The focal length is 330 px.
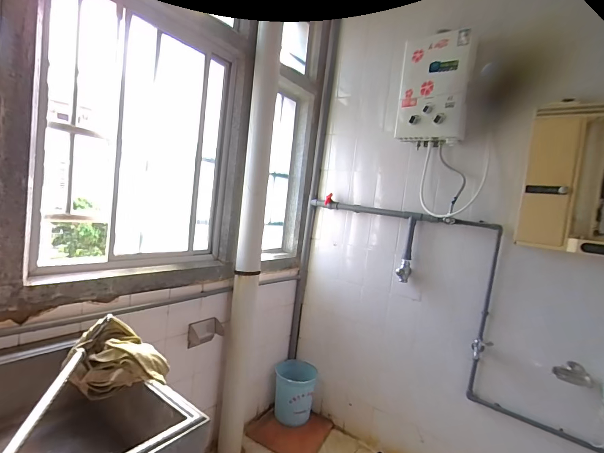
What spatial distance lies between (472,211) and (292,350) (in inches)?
50.17

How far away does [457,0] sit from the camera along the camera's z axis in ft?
4.88

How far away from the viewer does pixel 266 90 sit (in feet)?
4.53

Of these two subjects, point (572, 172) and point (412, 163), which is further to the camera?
point (412, 163)

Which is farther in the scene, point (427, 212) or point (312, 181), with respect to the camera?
point (312, 181)

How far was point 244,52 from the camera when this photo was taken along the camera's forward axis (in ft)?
4.59

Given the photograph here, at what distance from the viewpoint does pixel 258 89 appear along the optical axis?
139.1 cm

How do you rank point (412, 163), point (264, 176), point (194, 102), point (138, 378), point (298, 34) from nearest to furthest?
point (138, 378) < point (194, 102) < point (264, 176) < point (412, 163) < point (298, 34)

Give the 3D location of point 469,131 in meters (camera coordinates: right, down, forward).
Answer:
(0.756, -0.427, 1.471)

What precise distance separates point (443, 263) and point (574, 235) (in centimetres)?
47.3

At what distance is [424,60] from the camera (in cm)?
144.4

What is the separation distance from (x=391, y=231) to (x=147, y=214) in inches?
44.33

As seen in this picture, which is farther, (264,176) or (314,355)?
(314,355)

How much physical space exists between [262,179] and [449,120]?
87.0cm

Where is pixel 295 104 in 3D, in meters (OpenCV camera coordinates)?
(-0.035, -0.703, 1.884)

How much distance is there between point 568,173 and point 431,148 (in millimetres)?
524

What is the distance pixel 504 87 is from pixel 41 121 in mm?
1609

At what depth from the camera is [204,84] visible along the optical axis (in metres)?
1.31

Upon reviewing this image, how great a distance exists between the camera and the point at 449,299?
4.721 feet

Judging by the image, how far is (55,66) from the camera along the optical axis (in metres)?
0.97

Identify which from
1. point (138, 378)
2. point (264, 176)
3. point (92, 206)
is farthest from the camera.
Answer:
point (264, 176)

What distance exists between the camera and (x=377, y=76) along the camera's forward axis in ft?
5.38

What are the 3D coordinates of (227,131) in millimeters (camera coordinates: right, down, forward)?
(-332, -422, 1446)
